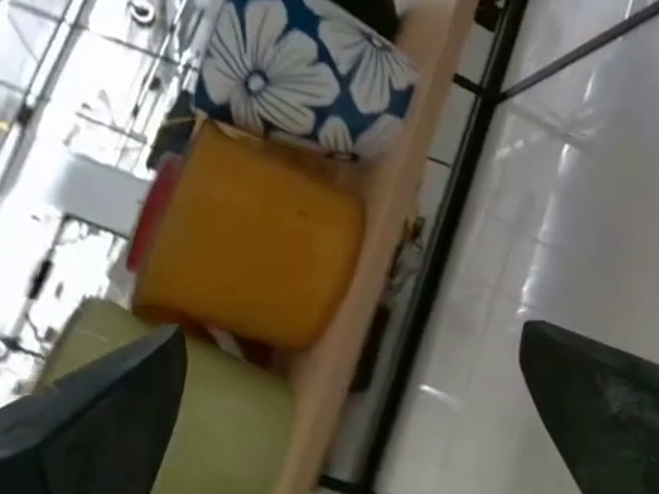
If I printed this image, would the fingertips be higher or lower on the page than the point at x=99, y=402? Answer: The fingertips are higher in the image.
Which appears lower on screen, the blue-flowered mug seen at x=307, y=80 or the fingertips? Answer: In the picture, the fingertips appear lower than the blue-flowered mug seen at x=307, y=80.
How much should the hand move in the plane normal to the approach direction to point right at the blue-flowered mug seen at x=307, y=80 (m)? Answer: It's 0.012 m left and 0.058 m up.
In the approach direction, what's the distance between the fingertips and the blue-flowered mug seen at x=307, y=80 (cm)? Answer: Still 15.5 cm.
